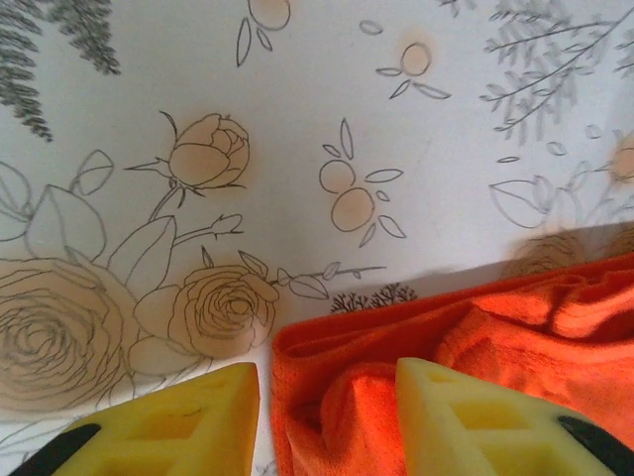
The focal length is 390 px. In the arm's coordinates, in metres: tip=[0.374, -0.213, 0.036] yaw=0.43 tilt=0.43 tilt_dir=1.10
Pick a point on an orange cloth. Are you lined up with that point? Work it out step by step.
Orange cloth: pixel (549, 336)
Where the gripper would land: (315, 361)
Offset right in the image ≈ 0.075 m
Offset up in the image ≈ -0.002 m
Image right, in the arm's axes = (cos(yaw), sin(yaw)) = (cos(0.43), sin(0.43)) = (0.909, 0.417)
Image up, in the arm's axes = (-sin(yaw), cos(yaw)) = (-0.417, 0.909)
Move = offset right × image right + offset up × image up = 0.075 × (0.909, 0.417) + (-0.002) × (-0.417, 0.909) = (0.069, 0.029) m
Target = tip + move = (0.374, -0.213) + (0.069, 0.029) = (0.443, -0.184) m
Distance to move = √(0.069² + 0.029²) = 0.075 m
Lined up (within 0.02 m)? 0.075 ≥ 0.02, so no
